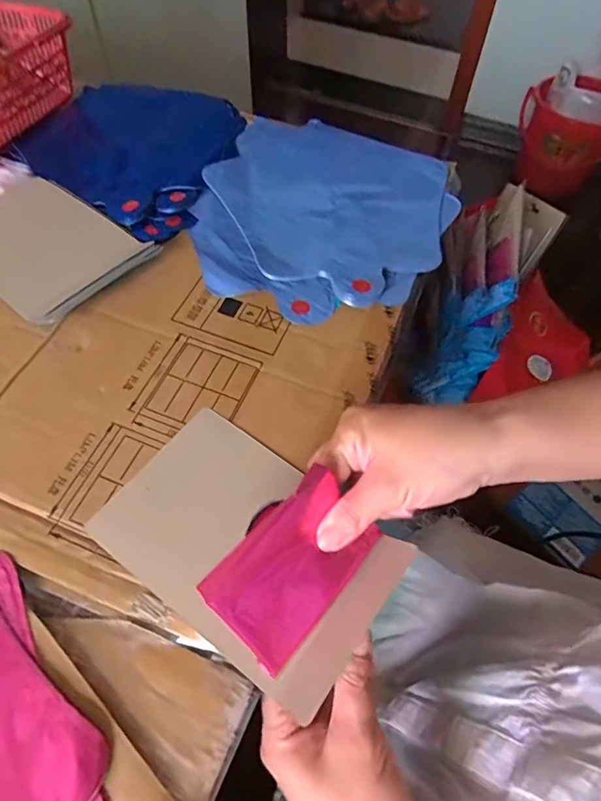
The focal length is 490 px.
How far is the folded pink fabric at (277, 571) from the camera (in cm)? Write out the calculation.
Edges: (338, 484), (224, 623)
Actual size ≈ 10.1 cm
Size in the image = √((338 - 224)² + (623 - 484)²) = 180 px
Distance from the camera = focal length · actual size / size in the image = 490 · 10.1 / 180 = 27.5 cm
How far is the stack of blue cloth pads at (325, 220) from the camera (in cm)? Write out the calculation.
Edges: (191, 209), (460, 209)
Actual size ≈ 25.6 cm
Size in the image = 460 - 191 = 269 px
Distance from the camera = focal length · actual size / size in the image = 490 · 25.6 / 269 = 46.6 cm
